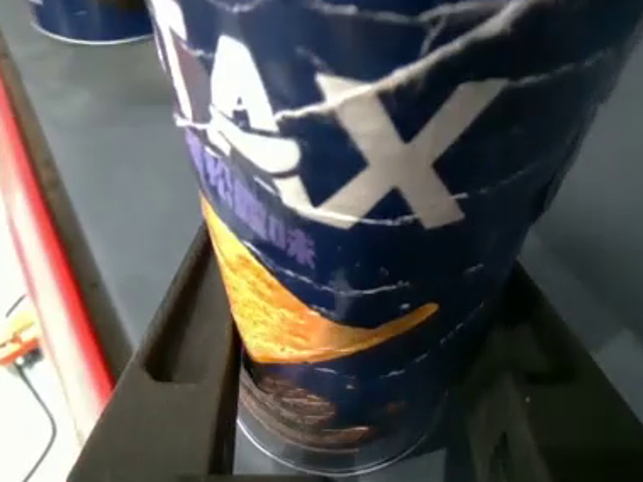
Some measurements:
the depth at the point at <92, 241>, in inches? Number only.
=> 7.9
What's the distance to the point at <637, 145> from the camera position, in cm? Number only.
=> 23.9
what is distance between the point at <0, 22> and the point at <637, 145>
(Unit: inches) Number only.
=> 12.2
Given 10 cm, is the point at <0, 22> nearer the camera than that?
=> no
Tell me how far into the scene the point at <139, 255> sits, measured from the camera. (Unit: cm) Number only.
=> 19.7
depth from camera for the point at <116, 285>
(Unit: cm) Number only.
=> 19.0
